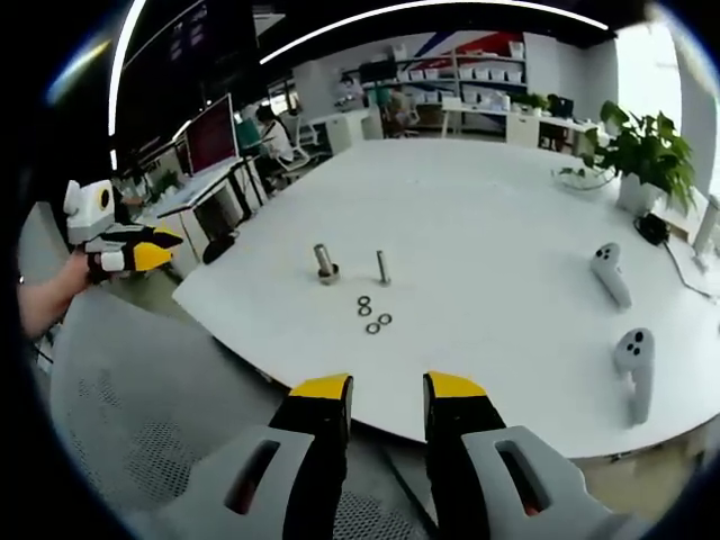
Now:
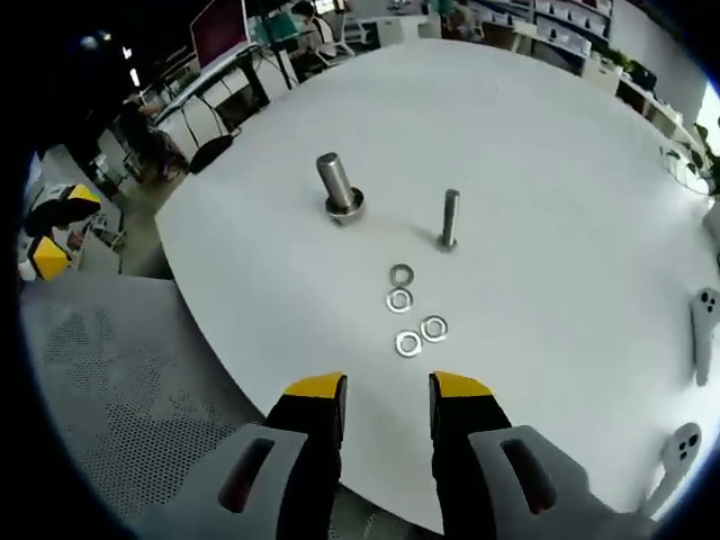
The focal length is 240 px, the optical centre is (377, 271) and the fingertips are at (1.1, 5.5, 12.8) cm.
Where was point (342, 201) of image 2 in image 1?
[327, 270]
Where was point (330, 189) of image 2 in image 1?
[321, 264]
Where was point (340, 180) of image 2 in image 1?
[326, 258]
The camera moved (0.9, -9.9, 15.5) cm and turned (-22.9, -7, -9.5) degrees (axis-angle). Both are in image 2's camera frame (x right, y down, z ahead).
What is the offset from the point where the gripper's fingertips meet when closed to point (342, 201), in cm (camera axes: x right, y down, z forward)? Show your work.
Match in image 1: (327, 270)
Lens distortion: small
Corrected for the turn = (327, 270) rotated by (22.9, 7, 9.5) degrees = (363, 163)
Shift in y = 163 − 201 = -38 px
Pixels from centre = 163 − 271 = -108 px
Depth = (focal length × move down − pixels from centre × move ahead) ÷ shift = (240 × (-9.9) − (-108) × 15.5) ÷ (-38) = (-2376 − (-1674)) ÷ (-38) = -702 ÷ (-38) = 18.5 cm
Right of the camera ≈ -2.9 cm
Down from the camera ≈ -5.6 cm
Offset = (right, down, depth) − fingertips = (-2.9, -5.6, 18.5) − (1.1, 5.5, 12.8) = (-4.0, -11.1, 5.7) cm
Between the fingers? no
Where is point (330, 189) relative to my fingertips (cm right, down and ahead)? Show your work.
Match in image 1: (321, 264)
Lens distortion: too large to triangulate
Depth ≈ 18.4 cm
Right of the camera ≈ -3.9 cm
Down from the camera ≈ -6.7 cm
Offset = (right, down, depth) − fingertips = (-3.9, -6.7, 18.4) − (1.1, 5.5, 12.8) = (-5.0, -12.2, 5.6) cm
Between the fingers? no
